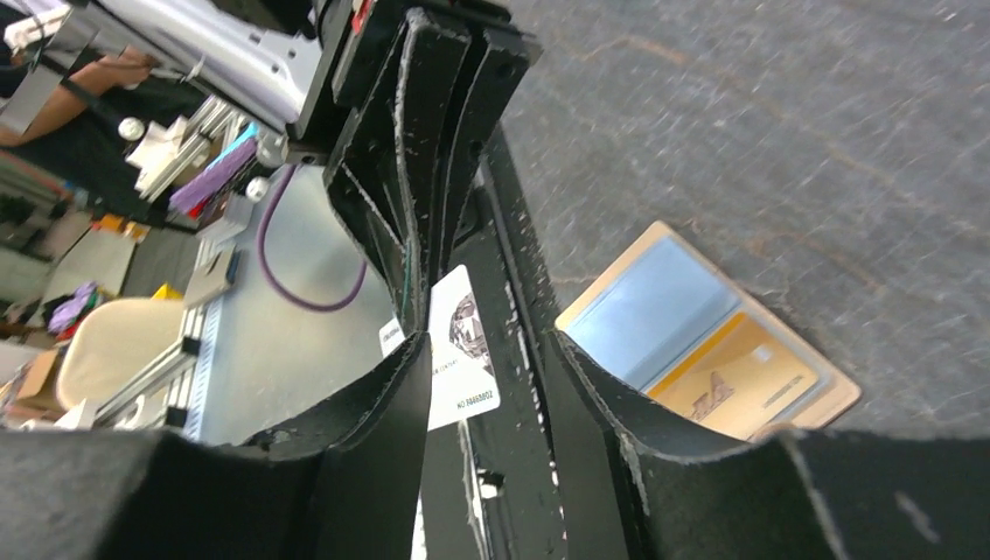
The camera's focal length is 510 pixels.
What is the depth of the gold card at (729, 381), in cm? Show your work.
Physical size ≈ 5.2 cm
Endpoints: (699, 347), (767, 422)
Apparent size = √((767 − 699)² + (422 − 347)²) = 101 px
Depth = focal length × physical size / apparent size = 510 × 5.2 / 101 = 26.3 cm
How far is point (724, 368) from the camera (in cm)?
28.0
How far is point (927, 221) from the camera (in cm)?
25.9
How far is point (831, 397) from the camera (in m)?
0.25
